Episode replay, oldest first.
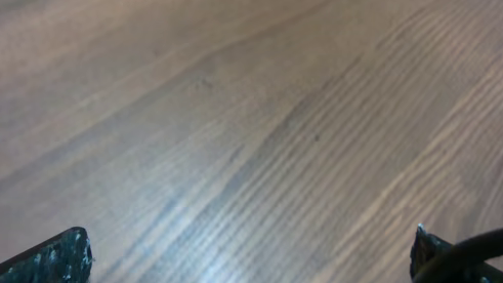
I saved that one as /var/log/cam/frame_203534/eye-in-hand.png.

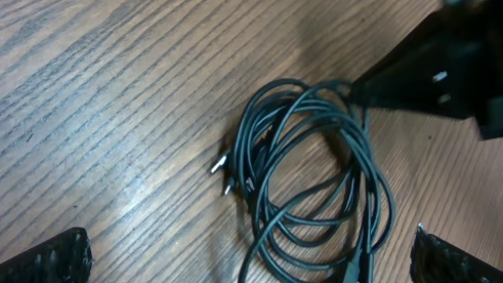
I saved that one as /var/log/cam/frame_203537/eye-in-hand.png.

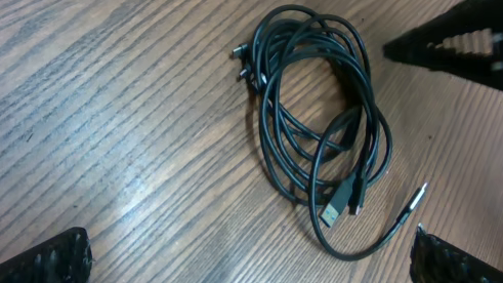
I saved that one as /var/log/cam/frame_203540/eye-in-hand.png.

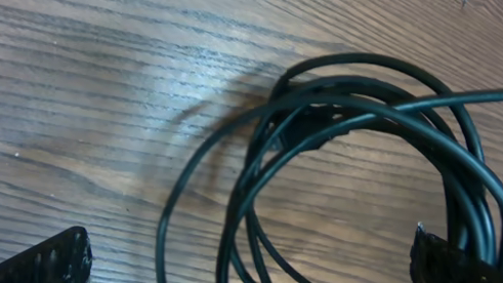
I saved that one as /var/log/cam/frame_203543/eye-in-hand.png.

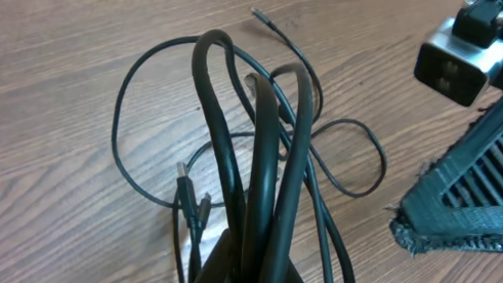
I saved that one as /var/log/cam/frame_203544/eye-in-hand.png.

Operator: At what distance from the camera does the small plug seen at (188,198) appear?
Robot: ~34.4 centimeters
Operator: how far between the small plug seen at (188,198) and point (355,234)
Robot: ~19.0 centimeters
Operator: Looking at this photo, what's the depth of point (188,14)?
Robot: ~41.2 centimeters
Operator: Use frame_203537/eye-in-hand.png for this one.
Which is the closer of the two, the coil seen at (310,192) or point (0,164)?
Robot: point (0,164)
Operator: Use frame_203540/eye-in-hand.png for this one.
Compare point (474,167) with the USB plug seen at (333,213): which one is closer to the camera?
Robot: the USB plug seen at (333,213)
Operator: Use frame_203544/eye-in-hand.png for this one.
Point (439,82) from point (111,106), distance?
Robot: ~30.6 centimeters
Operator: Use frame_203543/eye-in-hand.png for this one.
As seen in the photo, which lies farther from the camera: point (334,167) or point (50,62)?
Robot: point (334,167)
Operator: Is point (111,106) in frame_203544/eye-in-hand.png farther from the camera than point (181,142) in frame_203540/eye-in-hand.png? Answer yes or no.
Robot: yes
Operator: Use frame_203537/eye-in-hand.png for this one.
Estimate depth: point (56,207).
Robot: ~19.0 centimeters
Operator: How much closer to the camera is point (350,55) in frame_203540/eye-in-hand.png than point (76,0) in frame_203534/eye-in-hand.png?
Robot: 5.9 centimeters
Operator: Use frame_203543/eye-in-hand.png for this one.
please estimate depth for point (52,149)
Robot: ~17.1 centimeters
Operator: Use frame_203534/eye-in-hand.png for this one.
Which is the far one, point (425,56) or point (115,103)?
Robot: point (425,56)
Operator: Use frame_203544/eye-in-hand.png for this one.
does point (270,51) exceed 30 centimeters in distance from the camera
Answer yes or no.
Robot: yes
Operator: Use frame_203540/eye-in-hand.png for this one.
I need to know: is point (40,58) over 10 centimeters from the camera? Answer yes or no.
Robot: yes
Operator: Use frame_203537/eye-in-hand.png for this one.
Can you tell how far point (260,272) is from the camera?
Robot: ~23.8 centimeters
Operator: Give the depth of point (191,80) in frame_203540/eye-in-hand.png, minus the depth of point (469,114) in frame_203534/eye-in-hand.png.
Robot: -14.5 centimeters
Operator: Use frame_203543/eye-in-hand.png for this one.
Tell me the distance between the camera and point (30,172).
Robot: ~16.8 centimeters
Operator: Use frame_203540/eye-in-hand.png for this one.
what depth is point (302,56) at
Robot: ~27.1 centimeters
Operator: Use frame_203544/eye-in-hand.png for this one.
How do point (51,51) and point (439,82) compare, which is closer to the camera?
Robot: point (439,82)
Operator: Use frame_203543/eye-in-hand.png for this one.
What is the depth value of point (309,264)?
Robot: ~23.3 centimeters
